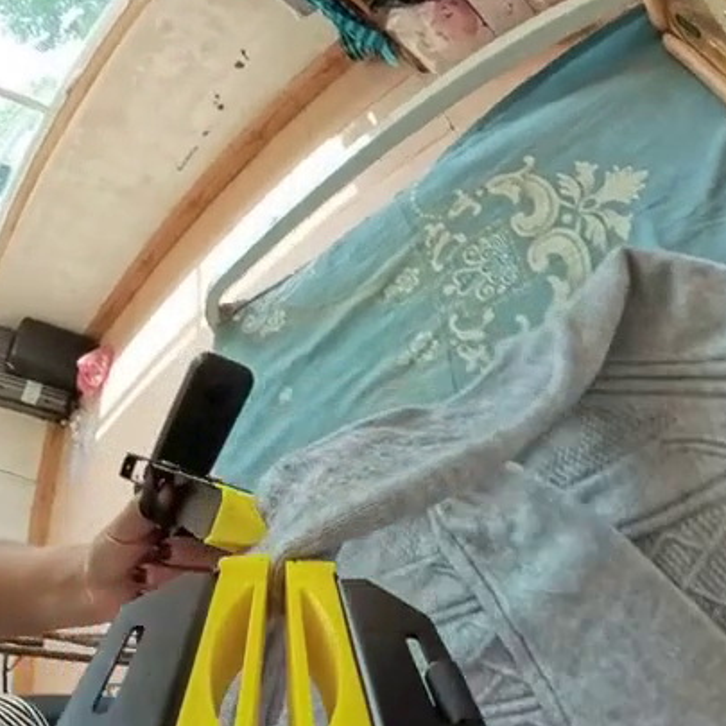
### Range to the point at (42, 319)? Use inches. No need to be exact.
It's 133in away.

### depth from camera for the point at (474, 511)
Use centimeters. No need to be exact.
Looks like 45cm.

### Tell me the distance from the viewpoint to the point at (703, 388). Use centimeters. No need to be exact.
Approximately 37cm.

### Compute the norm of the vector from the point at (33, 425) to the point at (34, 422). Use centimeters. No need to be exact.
Looks like 4cm.

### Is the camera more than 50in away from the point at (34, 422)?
yes

